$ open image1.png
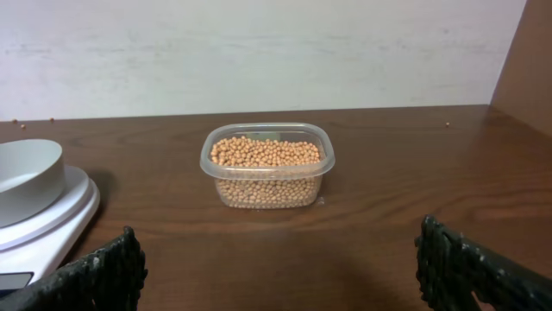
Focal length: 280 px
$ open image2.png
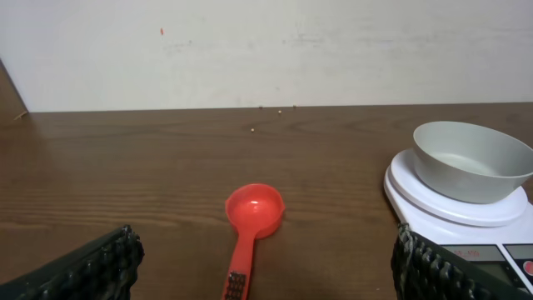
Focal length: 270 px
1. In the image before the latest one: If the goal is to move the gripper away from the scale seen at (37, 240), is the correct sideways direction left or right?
right
